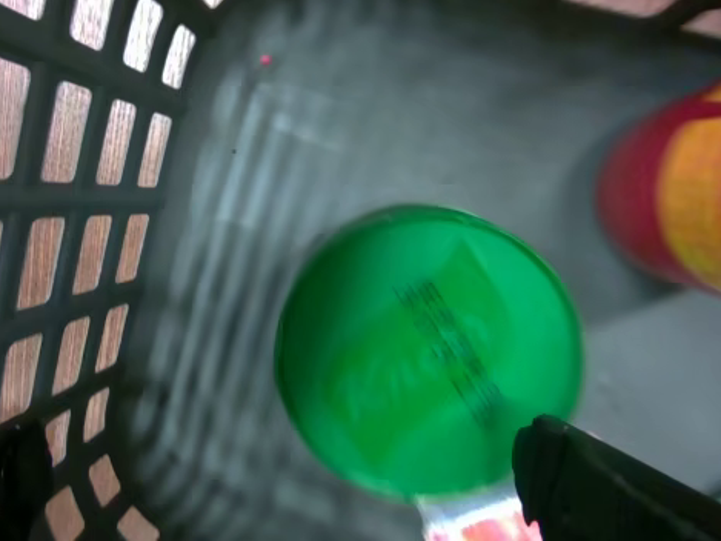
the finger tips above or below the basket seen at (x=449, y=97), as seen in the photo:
below
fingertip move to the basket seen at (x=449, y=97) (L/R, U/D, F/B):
right 5.7cm / up 4.8cm / forward 11.6cm
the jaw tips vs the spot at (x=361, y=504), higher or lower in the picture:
higher
